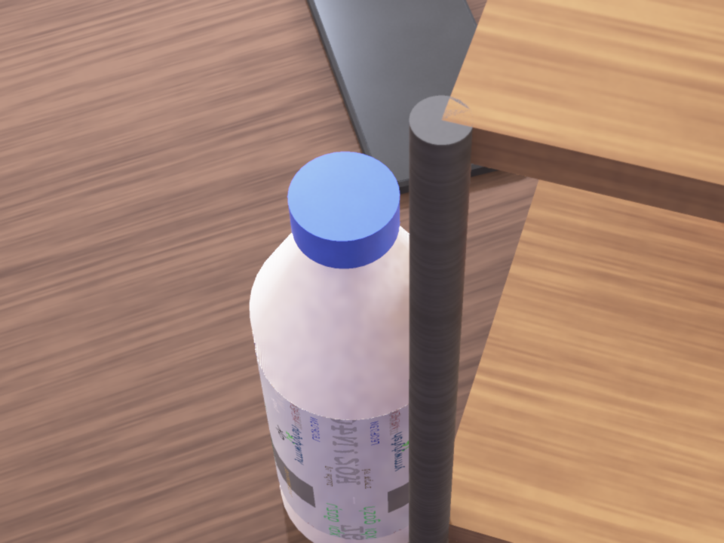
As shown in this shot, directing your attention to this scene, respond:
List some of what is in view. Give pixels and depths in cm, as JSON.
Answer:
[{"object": "bottle", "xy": [338, 353], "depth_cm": 39.4}]

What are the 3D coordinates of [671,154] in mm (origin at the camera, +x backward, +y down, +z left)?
(-209, -18, -47)

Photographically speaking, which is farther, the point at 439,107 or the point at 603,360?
the point at 603,360

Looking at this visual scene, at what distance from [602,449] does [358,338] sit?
80 mm

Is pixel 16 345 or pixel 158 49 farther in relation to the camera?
pixel 158 49

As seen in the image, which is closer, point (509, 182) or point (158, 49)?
point (509, 182)

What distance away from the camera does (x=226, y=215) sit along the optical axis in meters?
0.59

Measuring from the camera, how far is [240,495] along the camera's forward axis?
1.690 ft

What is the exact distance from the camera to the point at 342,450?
1.414 ft

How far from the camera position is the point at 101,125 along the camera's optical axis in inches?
24.31

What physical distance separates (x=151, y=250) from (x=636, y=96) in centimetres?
38.6

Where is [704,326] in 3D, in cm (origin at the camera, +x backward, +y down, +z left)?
(-36.5, 1.4, -9.0)

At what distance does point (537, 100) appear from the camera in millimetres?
216

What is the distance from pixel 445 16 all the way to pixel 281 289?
0.28 meters

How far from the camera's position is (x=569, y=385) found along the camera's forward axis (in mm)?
356

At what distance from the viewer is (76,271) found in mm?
573

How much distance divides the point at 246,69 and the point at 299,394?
0.26 meters

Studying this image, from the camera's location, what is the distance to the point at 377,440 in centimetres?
42.7
